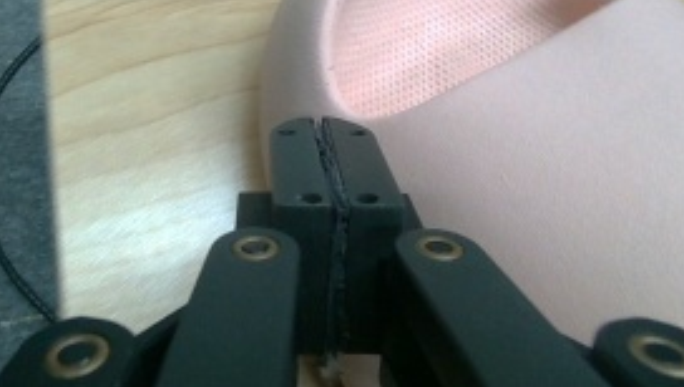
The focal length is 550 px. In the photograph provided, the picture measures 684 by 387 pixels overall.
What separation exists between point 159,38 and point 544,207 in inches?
4.15

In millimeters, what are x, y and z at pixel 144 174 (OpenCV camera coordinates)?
(-49, -5, 130)

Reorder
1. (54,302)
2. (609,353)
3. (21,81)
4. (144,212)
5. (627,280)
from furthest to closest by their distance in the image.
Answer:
1. (21,81)
2. (54,302)
3. (144,212)
4. (627,280)
5. (609,353)

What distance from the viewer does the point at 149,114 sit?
136mm

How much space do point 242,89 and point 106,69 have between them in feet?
0.12

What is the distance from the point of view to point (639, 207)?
115 millimetres

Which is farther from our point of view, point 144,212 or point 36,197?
point 36,197

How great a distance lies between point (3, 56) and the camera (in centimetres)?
77.1

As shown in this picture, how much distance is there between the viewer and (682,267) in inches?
3.91

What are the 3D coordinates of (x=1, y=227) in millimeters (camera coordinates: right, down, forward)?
(-463, 47, 695)

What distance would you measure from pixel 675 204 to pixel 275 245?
8.3 cm

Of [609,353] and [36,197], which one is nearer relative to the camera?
[609,353]

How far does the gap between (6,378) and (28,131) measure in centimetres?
82.2

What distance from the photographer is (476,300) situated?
6.7 cm

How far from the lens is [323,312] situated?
0.09 metres

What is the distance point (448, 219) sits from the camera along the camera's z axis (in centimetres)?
10.4

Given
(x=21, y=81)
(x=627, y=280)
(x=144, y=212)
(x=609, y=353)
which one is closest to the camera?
(x=609, y=353)

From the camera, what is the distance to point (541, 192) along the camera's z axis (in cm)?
10.4

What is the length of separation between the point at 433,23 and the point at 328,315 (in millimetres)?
92

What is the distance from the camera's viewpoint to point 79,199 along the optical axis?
0.12 metres

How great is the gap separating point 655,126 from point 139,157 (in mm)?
117

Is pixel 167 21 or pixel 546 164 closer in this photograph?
pixel 546 164

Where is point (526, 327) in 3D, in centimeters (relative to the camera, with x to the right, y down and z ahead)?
(2.0, 1.5, 6.3)
